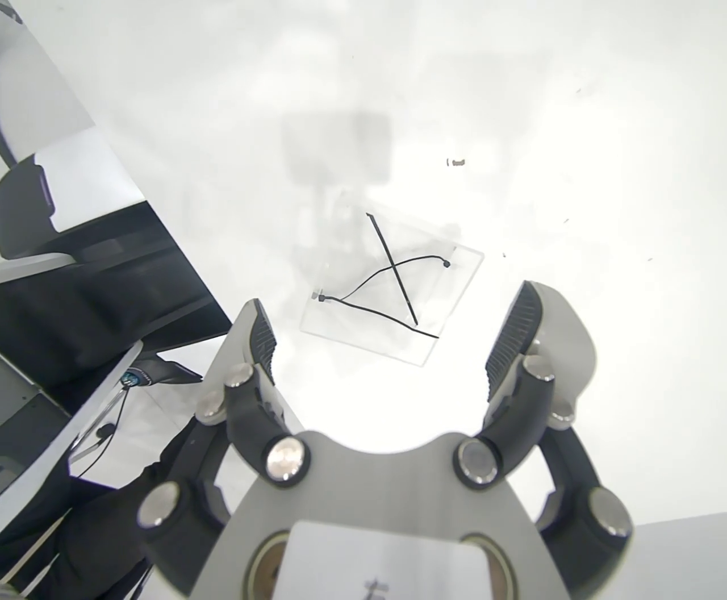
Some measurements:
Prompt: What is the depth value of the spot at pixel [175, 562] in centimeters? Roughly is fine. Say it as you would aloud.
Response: five centimetres

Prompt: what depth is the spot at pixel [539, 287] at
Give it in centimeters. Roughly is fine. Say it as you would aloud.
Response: nine centimetres

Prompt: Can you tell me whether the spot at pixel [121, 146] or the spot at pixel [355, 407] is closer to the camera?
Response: the spot at pixel [121, 146]

